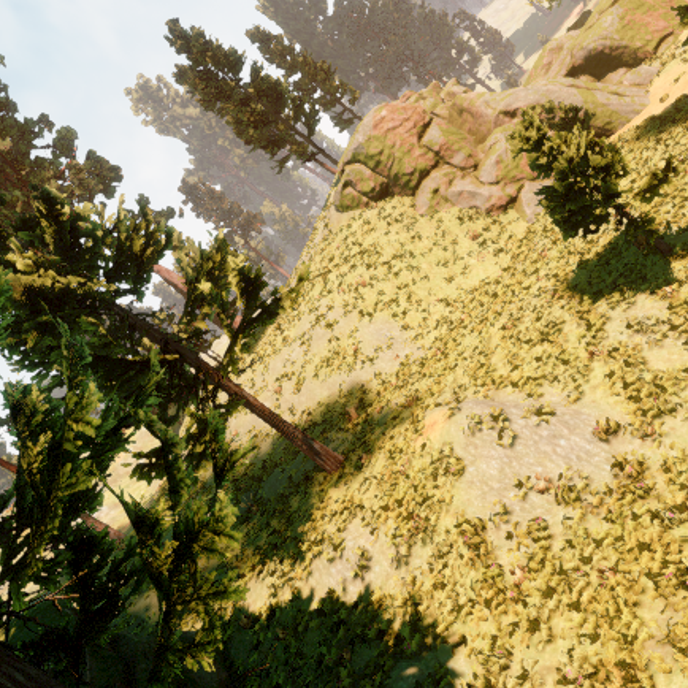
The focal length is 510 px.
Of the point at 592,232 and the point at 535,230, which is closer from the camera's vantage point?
the point at 592,232

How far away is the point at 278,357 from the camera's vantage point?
100ft

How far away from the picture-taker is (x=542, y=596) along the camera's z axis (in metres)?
10.3

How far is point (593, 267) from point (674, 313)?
4.07m

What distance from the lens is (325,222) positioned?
33.6 meters

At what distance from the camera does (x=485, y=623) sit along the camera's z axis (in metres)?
10.8

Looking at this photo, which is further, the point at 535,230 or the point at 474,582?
the point at 535,230

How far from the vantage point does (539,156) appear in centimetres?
1397

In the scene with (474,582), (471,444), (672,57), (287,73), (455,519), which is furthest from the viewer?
(287,73)

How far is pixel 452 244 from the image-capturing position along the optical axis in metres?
26.8

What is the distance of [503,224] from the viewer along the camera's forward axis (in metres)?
26.1

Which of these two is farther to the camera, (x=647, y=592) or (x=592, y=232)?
(x=592, y=232)

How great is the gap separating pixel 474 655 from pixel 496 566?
1853mm

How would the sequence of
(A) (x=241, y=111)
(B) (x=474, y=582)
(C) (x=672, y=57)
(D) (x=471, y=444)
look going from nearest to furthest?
(B) (x=474, y=582) < (D) (x=471, y=444) < (C) (x=672, y=57) < (A) (x=241, y=111)

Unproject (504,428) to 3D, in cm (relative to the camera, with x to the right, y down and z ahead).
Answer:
(442, 227, 1375)

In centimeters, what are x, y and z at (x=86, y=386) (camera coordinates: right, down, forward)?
(-374, 59, 762)

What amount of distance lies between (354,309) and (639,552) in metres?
20.1

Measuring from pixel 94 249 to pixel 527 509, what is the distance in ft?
52.0

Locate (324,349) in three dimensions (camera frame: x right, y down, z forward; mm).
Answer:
(-1007, 223, 28044)

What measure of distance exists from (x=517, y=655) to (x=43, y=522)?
862 centimetres

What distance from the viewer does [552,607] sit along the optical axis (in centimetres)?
994

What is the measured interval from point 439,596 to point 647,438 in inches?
244

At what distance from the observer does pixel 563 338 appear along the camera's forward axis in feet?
51.2
